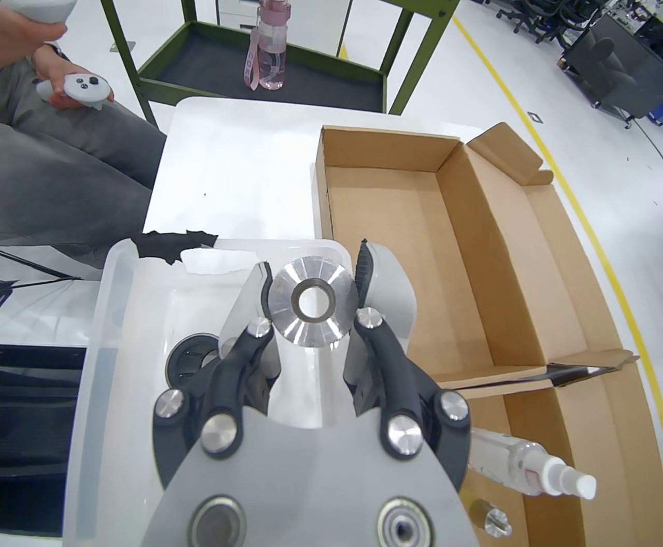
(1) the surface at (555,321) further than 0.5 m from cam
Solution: no
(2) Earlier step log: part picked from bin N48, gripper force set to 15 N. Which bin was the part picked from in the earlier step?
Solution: Bin N48
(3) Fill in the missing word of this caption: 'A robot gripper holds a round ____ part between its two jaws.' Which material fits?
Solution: Metal
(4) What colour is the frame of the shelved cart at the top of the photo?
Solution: The cart's frame is green.
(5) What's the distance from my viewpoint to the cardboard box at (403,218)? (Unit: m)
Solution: ~0.364 m
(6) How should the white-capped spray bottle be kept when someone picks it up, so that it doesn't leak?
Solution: Upright, with its cap on
